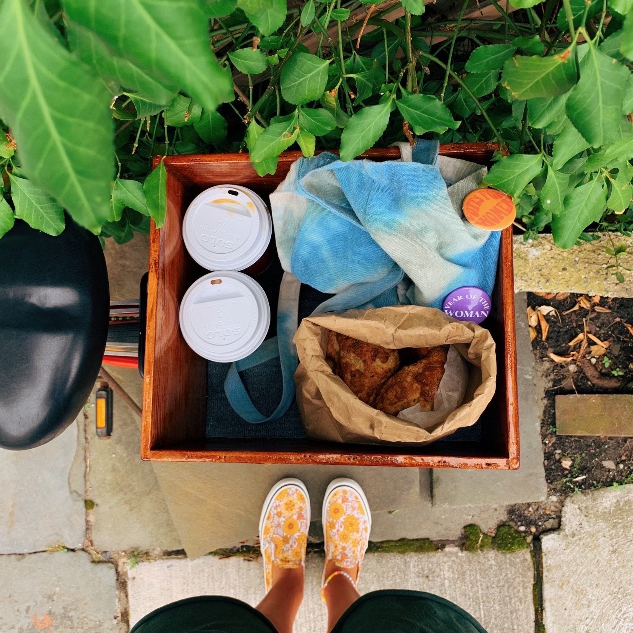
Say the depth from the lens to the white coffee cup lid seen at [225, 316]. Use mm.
The white coffee cup lid seen at [225, 316] sits about 827 millimeters away.
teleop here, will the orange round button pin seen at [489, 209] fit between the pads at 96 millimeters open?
yes
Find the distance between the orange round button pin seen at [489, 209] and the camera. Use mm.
That's 767 millimeters.
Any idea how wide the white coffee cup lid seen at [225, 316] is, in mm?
100 millimeters wide.
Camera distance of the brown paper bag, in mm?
The camera is 800 millimeters from the brown paper bag.
